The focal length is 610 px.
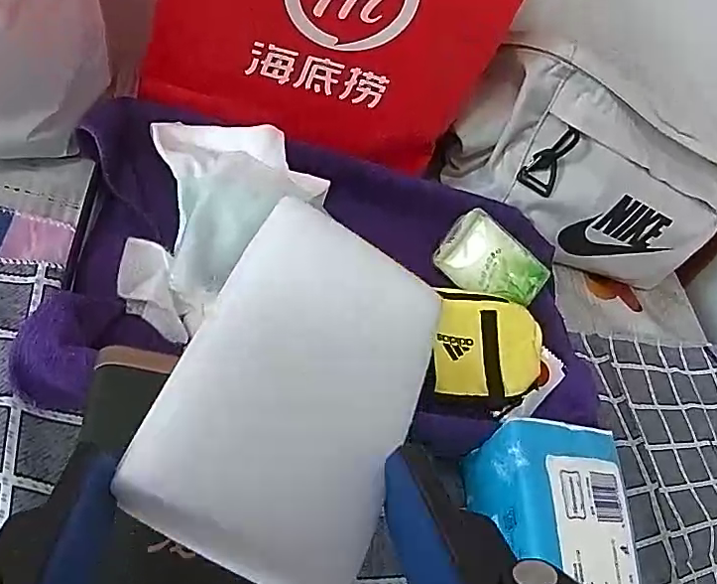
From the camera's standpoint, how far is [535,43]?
432 millimetres

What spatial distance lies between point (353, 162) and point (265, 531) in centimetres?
36.1

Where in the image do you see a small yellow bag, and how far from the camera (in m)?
[476,359], 0.381 m

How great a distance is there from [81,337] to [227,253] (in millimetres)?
96

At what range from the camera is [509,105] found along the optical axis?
463 mm

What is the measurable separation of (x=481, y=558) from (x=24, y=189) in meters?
0.354

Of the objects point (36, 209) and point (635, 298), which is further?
point (635, 298)

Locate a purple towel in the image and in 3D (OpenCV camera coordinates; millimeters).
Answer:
[59, 337], at (-133, 20, 250)

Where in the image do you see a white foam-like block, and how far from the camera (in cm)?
(280, 396), 11.0 cm

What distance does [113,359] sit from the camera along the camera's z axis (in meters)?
0.235

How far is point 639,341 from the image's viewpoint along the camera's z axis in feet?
1.761

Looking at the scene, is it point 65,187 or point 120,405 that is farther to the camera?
point 65,187

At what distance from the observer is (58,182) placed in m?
0.352

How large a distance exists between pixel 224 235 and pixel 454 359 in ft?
0.523

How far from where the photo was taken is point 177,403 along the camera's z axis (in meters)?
0.103

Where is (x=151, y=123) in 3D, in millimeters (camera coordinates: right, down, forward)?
(-133, -112, 374)

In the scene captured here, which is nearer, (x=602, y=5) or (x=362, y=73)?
(x=362, y=73)

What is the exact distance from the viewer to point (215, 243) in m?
0.322

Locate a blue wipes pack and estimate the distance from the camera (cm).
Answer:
[556,496], 29.8 cm

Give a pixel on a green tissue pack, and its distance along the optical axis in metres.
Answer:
[487,259], 0.432 metres

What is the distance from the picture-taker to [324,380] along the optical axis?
0.115 m

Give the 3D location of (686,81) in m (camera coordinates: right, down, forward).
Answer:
(0.382, -0.233, 0.593)
